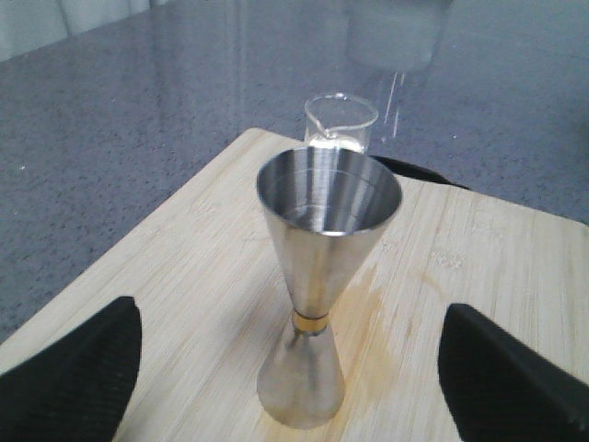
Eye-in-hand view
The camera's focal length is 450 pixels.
Prompt: camera to the point at (456, 62) distance pls
Response: 62.5 cm

Prompt: Tell me the distance from the viewpoint to the point at (352, 240).
Response: 13.0 cm

Prompt: Between the point at (398, 343) and the point at (445, 275), how far is it?
Response: 6.3 cm

Prompt: How far back from the lens is the point at (398, 343)?
Response: 23.5 cm

Prompt: I need to know which is nearer the camera, the point at (519, 275) or the point at (139, 393).
Response: the point at (139, 393)

